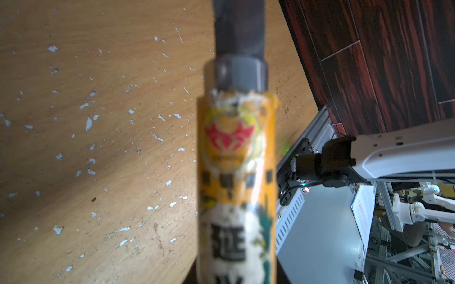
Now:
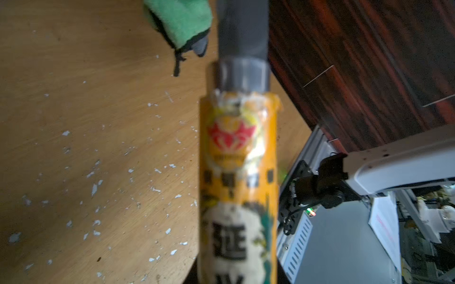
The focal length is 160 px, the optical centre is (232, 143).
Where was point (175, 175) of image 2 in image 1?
[179, 126]
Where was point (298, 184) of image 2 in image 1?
[299, 160]
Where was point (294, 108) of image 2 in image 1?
[306, 82]
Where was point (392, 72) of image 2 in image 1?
[420, 60]
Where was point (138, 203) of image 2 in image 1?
[139, 149]
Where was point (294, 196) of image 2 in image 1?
[294, 170]
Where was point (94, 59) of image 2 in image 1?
out of view
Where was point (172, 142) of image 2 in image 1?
[180, 90]
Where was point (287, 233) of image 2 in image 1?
[282, 204]
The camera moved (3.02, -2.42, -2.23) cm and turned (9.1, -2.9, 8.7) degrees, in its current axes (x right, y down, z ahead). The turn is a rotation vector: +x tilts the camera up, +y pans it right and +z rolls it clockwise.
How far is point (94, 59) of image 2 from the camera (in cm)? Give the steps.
Same point in image 1: out of view, so can't triangulate
Depth ≈ 26.7 cm
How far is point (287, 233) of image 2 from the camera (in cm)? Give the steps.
Same point in image 1: (282, 204)
Lens distortion: small, but non-square pixels can throw off triangulation
Depth ≈ 34.8 cm
